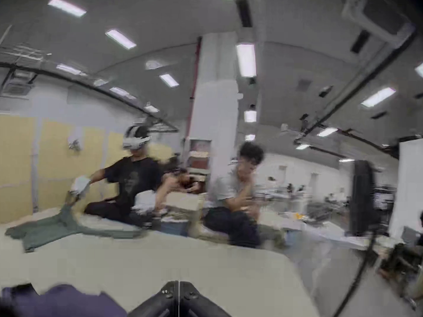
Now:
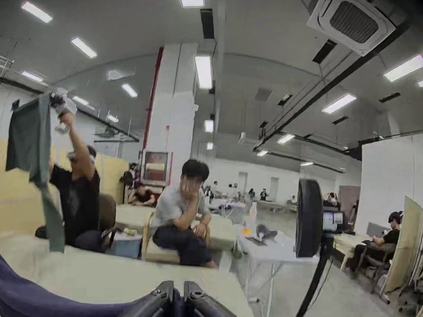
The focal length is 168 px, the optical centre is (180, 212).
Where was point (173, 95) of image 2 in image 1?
[216, 83]
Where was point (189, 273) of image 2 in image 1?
[246, 252]
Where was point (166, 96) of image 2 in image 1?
[209, 84]
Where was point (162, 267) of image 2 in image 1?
[218, 247]
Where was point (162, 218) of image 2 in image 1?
[215, 199]
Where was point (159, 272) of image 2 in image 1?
[217, 249]
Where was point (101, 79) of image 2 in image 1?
[140, 69]
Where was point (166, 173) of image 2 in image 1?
[209, 161]
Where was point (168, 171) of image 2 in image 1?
[211, 159]
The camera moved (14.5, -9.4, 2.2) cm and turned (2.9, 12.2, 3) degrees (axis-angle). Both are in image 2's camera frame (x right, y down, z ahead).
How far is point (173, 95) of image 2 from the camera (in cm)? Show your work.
In image 1: (216, 83)
Lens distortion: too large to triangulate
Depth by eye ≈ 366.8 cm
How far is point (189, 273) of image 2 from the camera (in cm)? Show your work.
In image 1: (246, 252)
Lens distortion: too large to triangulate
Depth by eye ≈ 93.9 cm
